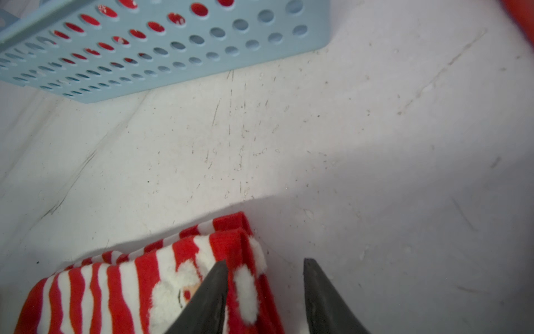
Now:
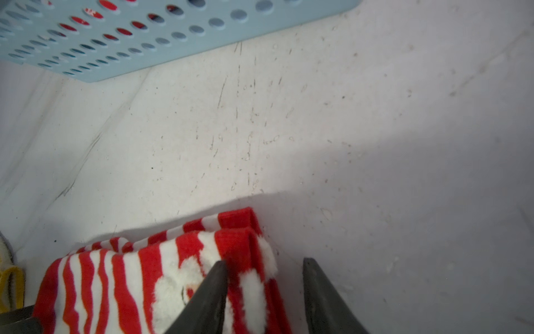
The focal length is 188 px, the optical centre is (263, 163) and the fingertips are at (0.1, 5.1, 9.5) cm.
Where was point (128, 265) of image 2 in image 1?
[124, 274]
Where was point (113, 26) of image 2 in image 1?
[121, 56]
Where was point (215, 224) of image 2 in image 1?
[210, 228]
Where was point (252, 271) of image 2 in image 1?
[243, 266]
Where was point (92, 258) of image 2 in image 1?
[83, 273]
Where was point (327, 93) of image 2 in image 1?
[305, 113]
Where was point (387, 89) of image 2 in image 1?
[352, 109]
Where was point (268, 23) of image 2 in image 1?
[256, 57]
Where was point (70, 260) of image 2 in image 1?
[58, 278]
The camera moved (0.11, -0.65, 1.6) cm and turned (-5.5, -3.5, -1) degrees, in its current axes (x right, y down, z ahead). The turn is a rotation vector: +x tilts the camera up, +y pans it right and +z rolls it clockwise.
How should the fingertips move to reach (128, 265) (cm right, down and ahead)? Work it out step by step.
In image 1: (124, 274)
Lens distortion: small
Corrected for the turn = (124, 274) rotated by (5.5, 3.5, 1) degrees = (145, 245)
Shift in y = 245 − 265 = -20 px
Pixels from centre = 245 − 163 = 82 px
Depth = (focal length × move down − pixels from centre × move ahead) ÷ shift = (188 × (-0.65) − 82 × 1.6) ÷ (-20) = (-122.2 − 131.2) ÷ (-20) = -253.4 ÷ (-20) = 12.7 cm
Right of the camera ≈ -9.2 cm
Down from the camera ≈ 6.4 cm
From the fingertips = (right, down, depth) − fingertips = (-9.2, 6.4, 12.7) − (0.1, 5.1, 9.5) = (-9.3, 1.3, 3.2) cm
Would closing now pinch that exact spot? no
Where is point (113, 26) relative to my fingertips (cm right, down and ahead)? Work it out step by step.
In image 1: (121, 56)
Lens distortion: small
Corrected for the turn = (121, 56) rotated by (5.5, 3.5, 1) degrees = (132, 34)
Shift in x = 132 − 113 = 19 px
Pixels from centre = 132 − 263 = -131 px
Depth = (focal length × move right − pixels from centre × move ahead) ÷ shift = (188 × 0.11 − (-131) × 1.6) ÷ 19 = (20.68 − (-209.6)) ÷ 19 = 230.28 ÷ 19 = 12.1 cm
Right of the camera ≈ -9.7 cm
Down from the camera ≈ -8.3 cm
From the fingertips = (right, down, depth) − fingertips = (-9.7, -8.3, 12.1) − (0.1, 5.1, 9.5) = (-9.8, -13.4, 2.6) cm
Would closing now pinch that exact spot? no
